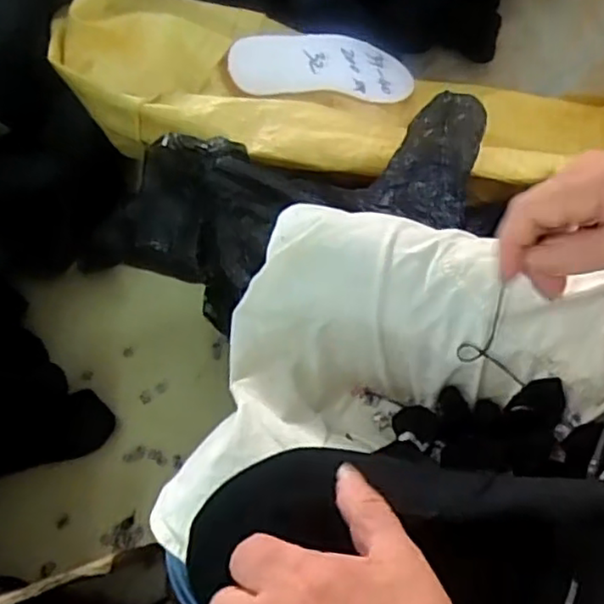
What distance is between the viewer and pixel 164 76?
0.822 metres

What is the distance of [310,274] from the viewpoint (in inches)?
18.35

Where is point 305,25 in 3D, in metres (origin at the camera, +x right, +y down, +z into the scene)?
(0.007, -0.509, 1.139)

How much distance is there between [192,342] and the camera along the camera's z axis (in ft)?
2.978

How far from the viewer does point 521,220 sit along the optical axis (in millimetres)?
338

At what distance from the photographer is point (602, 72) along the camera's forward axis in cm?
98.3

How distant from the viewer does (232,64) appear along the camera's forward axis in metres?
0.836

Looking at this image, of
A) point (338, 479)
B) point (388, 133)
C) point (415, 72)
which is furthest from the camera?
point (415, 72)

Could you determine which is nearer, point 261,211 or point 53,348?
point 261,211

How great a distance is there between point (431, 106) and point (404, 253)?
0.277 m

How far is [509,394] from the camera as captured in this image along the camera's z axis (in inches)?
17.51

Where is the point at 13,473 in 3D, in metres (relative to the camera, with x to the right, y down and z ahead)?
(-0.340, 0.199, 0.845)

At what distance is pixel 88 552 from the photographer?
0.831 m

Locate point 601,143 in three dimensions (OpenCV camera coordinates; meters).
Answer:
(0.408, -0.215, 0.822)

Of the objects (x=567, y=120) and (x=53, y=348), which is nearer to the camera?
(x=567, y=120)

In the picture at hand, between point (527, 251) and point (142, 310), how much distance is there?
0.670 meters

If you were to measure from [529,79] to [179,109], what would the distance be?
65.2 centimetres

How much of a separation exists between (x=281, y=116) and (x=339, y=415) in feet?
1.216

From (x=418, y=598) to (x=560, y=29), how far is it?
111.6cm

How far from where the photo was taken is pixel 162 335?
0.913 metres

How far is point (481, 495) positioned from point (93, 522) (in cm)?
61.4

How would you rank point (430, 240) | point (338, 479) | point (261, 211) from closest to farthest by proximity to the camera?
point (338, 479) < point (430, 240) < point (261, 211)

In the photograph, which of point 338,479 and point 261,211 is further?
point 261,211
